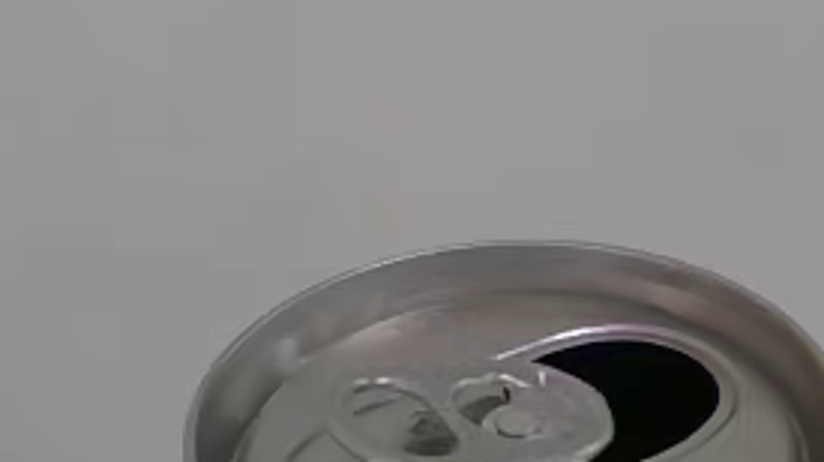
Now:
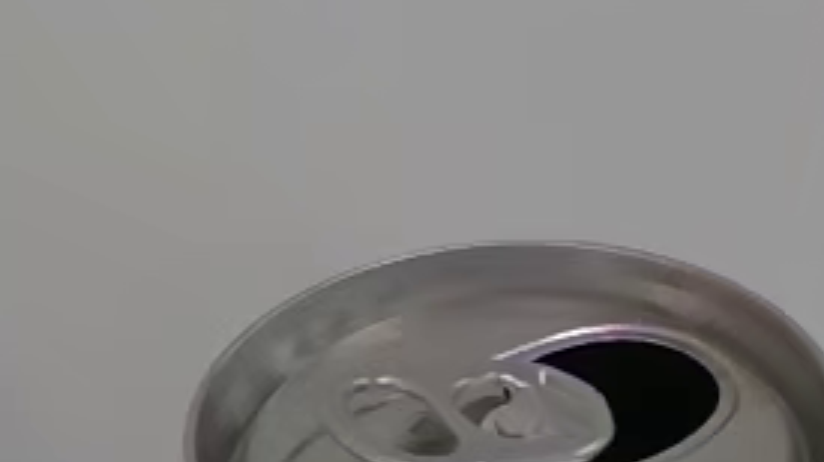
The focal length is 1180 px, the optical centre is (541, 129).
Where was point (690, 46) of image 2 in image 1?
[733, 147]
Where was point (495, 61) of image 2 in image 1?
[572, 187]
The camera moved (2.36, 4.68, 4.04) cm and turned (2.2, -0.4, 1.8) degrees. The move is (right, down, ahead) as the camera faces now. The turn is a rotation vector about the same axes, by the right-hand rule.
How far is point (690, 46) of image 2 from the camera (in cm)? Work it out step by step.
Match in image 1: (733, 147)
Lens distortion: small
With the camera's turn undone = (733, 147) rotated by (-2.2, 0.4, -1.8) degrees = (743, 186)
Parallax in y = 186 - 46 = 140 px
Pixels from centre = 186 - 129 = 57 px
Depth = (focal length * move down - pixels from centre * move ahead) / parallax = (1180 * 4.68 - 57 * 4.04) / 140 = (5522.4 - 230.28) / 140 = 5292.12 / 140 = 37.8 cm
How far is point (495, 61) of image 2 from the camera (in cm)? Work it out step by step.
Match in image 1: (572, 187)
Lens distortion: small
With the camera's turn undone = (572, 187) rotated by (-2.2, 0.4, -1.8) degrees = (583, 231)
Parallax in y = 231 - 61 = 170 px
Pixels from centre = 231 - 129 = 102 px
Depth = (focal length * move down - pixels from centre * move ahead) / parallax = (1180 * 4.68 - 102 * 4.04) / 170 = (5522.4 - 412.08) / 170 = 5110.32 / 170 = 30.1 cm
